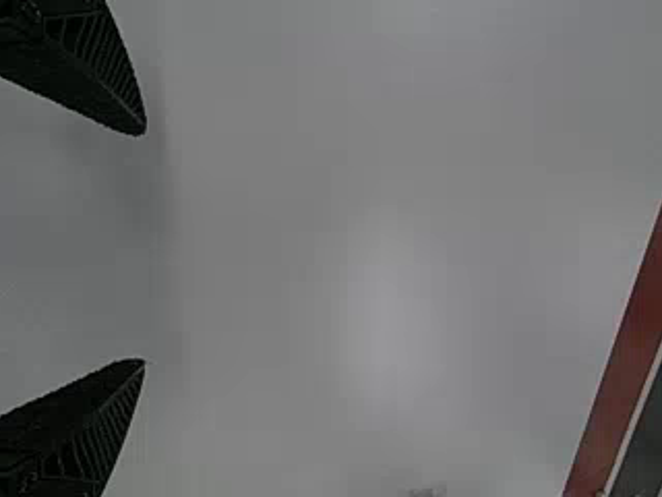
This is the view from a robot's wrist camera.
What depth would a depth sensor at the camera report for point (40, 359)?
206 mm.
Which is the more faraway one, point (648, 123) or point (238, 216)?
Point (648, 123).
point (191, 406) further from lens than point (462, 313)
Nope.
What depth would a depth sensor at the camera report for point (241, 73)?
207 mm.
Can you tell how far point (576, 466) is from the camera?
2630 mm.
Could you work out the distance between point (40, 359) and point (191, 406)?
85 mm.
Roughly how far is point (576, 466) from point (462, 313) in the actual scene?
2915 mm.
